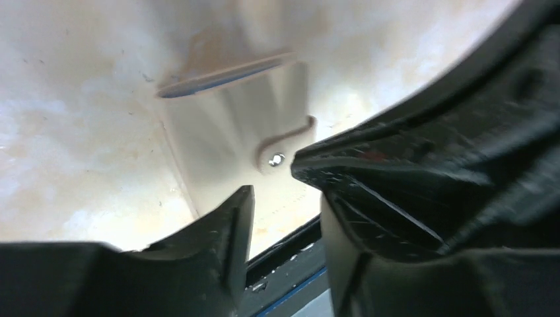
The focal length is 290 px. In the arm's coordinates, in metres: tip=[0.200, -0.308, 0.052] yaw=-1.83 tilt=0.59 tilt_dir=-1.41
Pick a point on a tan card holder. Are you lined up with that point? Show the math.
Tan card holder: pixel (231, 139)
Spot straight below the gripper: (260, 168)
Offset right in the image ≈ -0.015 m
Offset up in the image ≈ 0.024 m
Image right, in the arm's axes = (cos(yaw), sin(yaw)) = (cos(-1.83), sin(-1.83)) = (-0.256, -0.967)
Image up, in the arm's axes = (-sin(yaw), cos(yaw)) = (0.967, -0.256)
Move = offset right · image right + offset up · image up = -0.015 · (-0.256, -0.967) + 0.024 · (0.967, -0.256) = (0.027, 0.008) m
Target = tip + move = (0.200, -0.308) + (0.027, 0.008) = (0.227, -0.300) m
Length of the move = √(0.027² + 0.008²) = 0.028 m
Lined up (within 0.02 m)? 0.028 ≥ 0.02, so no
